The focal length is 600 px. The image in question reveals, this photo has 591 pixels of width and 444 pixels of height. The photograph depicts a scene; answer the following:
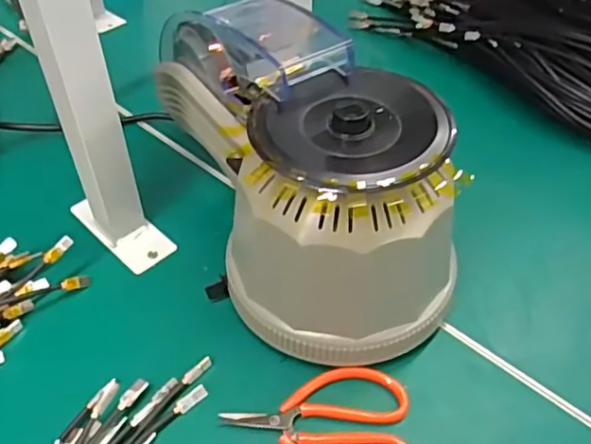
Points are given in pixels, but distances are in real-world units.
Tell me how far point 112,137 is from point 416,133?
0.21 meters

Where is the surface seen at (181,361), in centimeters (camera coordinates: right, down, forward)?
(-7.8, 9.5, 40.9)

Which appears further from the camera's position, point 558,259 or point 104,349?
point 558,259

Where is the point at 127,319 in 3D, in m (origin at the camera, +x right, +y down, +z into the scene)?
(-0.122, 0.071, 0.437)

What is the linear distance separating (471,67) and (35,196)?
44.9cm

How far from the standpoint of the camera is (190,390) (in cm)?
38.8

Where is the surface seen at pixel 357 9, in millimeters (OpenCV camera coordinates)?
(76, -259, 745)

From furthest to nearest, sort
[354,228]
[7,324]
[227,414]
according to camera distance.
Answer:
[7,324], [227,414], [354,228]

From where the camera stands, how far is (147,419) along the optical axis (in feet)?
1.22

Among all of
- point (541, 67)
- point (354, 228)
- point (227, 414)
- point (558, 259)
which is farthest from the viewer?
point (541, 67)

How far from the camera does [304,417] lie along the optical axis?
37.4 centimetres

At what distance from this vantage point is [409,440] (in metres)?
0.37

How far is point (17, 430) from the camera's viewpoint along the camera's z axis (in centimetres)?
39.0

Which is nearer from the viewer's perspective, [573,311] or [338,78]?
[338,78]

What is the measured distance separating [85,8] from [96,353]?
228 mm

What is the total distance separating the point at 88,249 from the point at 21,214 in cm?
8.4

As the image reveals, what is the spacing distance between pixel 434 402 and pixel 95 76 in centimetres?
29.6

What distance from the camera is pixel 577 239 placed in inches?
19.90

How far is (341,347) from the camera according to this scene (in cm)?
38.3

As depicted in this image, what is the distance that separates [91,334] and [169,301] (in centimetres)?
5.9

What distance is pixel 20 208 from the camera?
1.698 feet

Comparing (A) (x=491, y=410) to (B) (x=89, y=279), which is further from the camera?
(B) (x=89, y=279)

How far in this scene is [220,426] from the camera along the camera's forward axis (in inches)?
14.60
